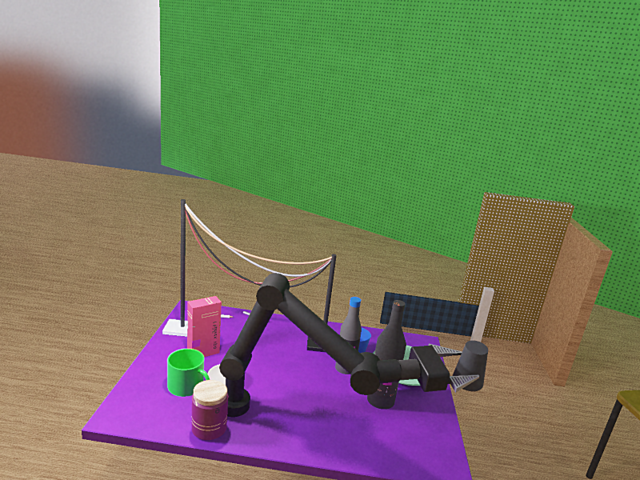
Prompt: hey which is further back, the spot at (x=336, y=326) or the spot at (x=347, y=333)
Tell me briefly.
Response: The spot at (x=336, y=326) lies farther out.

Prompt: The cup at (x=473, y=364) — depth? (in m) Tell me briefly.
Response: Roughly 1.07 m.

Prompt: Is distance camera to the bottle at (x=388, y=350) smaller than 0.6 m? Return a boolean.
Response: false

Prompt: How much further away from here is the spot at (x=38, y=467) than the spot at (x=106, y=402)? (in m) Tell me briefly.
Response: Depth difference is 0.74 m.

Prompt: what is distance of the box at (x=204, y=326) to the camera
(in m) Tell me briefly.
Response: It's about 1.39 m away.

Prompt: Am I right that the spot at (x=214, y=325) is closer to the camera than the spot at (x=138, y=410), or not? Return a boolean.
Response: false

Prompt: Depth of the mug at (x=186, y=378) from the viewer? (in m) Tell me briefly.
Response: Its depth is about 1.25 m.

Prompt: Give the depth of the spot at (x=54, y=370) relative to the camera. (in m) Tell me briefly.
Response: 2.50 m.

